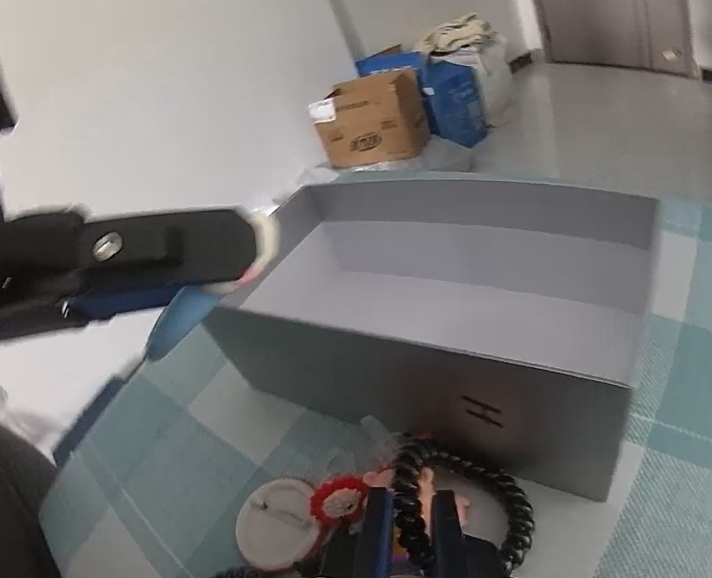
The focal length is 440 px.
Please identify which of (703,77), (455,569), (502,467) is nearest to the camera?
(455,569)

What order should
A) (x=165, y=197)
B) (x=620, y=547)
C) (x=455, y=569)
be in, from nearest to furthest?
(x=455, y=569), (x=620, y=547), (x=165, y=197)

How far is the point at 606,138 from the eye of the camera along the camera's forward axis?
1232 millimetres

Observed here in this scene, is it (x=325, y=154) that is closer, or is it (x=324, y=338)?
(x=324, y=338)

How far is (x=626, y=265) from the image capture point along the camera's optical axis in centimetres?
15.9

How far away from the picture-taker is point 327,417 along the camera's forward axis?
19.1cm

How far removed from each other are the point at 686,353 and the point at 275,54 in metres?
1.236

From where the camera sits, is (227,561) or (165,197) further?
(165,197)

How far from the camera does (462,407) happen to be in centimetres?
12.5

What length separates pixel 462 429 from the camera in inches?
5.25

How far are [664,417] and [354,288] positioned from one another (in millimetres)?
175

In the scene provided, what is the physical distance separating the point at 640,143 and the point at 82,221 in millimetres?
1520

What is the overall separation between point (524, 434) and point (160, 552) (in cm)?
17.0

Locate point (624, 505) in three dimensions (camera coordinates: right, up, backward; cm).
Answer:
(8.9, -6.8, -11.2)

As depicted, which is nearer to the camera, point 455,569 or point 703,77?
point 455,569

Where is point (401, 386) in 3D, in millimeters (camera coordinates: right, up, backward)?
(14, -31, -135)

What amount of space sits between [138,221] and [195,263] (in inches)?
0.71

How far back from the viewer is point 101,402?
85.8cm

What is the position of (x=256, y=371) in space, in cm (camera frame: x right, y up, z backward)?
(-4.8, -3.7, -20.2)

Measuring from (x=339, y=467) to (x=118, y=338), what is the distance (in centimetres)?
98.3

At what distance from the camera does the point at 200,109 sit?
998 mm

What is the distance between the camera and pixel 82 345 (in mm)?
892

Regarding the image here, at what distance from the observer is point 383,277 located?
25.1cm
